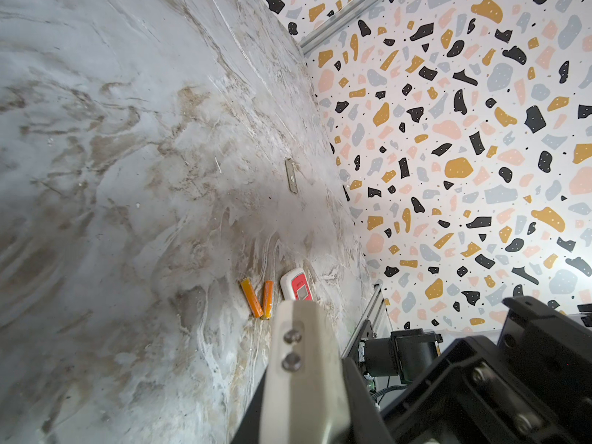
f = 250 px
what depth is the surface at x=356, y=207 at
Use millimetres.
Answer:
782mm
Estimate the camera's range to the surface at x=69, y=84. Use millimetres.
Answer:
191mm
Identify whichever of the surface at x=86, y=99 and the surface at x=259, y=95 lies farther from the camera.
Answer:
the surface at x=259, y=95
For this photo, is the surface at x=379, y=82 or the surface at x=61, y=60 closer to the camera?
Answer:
the surface at x=61, y=60
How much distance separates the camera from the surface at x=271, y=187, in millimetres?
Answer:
381mm
